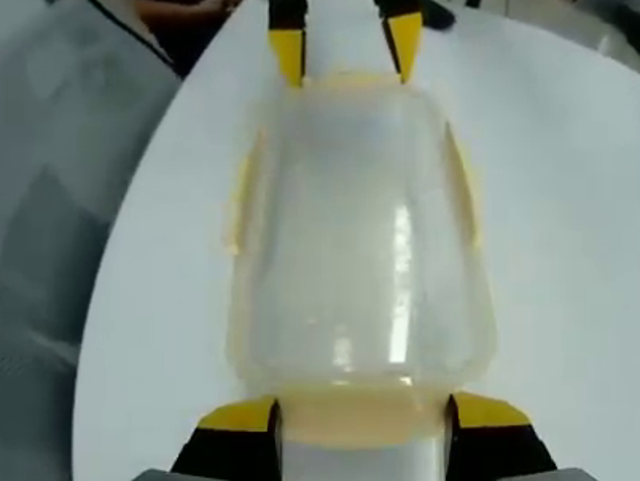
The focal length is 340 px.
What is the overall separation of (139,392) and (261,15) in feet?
1.56

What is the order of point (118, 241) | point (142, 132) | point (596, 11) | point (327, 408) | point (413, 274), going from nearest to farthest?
point (327, 408), point (413, 274), point (118, 241), point (142, 132), point (596, 11)

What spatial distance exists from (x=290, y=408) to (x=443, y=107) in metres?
0.30

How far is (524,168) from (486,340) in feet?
0.56

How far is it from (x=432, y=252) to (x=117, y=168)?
0.29 meters

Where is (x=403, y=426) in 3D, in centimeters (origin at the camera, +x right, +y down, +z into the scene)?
(3.0, 7.1, 11.1)

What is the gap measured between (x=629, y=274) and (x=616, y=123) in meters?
0.26

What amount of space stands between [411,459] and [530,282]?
15.3cm

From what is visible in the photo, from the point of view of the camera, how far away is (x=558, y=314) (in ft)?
0.66

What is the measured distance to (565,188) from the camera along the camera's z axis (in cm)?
25.5

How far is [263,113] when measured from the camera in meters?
0.30

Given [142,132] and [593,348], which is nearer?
[593,348]

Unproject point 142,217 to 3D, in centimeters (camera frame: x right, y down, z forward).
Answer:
(-14.5, -1.8, 24.7)

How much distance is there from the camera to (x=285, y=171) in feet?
0.67

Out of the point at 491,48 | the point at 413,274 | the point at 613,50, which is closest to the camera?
the point at 413,274

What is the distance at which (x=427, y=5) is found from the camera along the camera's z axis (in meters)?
0.38

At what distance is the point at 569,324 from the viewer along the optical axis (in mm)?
197

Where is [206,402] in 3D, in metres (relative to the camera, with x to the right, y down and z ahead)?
(-0.073, 0.100, 0.185)

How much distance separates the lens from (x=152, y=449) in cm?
16.9

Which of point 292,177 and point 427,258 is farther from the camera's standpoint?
point 292,177

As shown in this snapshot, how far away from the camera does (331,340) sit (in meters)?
0.16

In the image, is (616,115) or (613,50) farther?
(613,50)

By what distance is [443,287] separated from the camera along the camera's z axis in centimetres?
17.3
